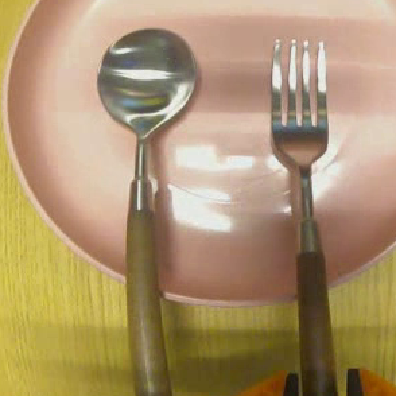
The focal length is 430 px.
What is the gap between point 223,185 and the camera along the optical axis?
18.7 cm

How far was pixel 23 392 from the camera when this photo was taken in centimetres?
20.0

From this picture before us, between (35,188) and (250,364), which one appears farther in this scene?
(250,364)

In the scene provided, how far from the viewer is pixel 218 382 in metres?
0.20

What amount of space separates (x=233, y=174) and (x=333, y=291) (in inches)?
3.02

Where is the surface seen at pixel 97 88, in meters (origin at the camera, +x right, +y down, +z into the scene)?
(-0.047, -0.054, 0.183)

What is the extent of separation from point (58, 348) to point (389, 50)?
231 mm

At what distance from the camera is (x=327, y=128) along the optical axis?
6.96 inches

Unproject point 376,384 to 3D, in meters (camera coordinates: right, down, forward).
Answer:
(0.054, 0.071, 0.121)

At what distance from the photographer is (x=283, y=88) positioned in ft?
0.60

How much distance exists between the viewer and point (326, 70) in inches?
7.19

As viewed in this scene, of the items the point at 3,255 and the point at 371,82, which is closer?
the point at 371,82

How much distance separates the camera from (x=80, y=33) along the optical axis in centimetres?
18.9

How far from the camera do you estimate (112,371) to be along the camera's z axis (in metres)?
0.20

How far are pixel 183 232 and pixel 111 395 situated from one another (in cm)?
10.6

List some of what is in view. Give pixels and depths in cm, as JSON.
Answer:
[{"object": "fork", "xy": [301, 108], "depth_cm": 18.1}, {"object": "spoon", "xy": [147, 88], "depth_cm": 17.9}]

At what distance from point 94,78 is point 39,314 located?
5.11 inches
